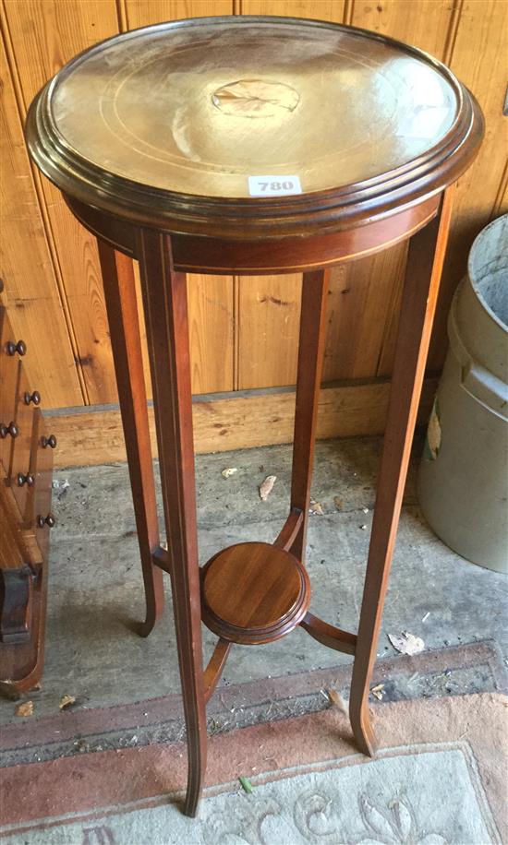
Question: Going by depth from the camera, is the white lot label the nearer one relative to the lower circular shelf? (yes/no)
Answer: yes

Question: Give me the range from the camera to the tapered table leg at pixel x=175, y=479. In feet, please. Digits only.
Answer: 3.6

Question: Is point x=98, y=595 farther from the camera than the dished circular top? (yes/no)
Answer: yes

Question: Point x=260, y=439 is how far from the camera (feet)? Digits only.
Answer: 6.4

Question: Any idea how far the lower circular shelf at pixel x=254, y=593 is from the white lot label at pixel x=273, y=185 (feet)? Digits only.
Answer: 2.3

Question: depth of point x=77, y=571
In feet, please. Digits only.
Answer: 5.7

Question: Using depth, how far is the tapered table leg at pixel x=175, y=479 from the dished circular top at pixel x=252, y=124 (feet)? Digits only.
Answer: 1.2

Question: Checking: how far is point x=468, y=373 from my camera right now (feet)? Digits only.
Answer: 5.0

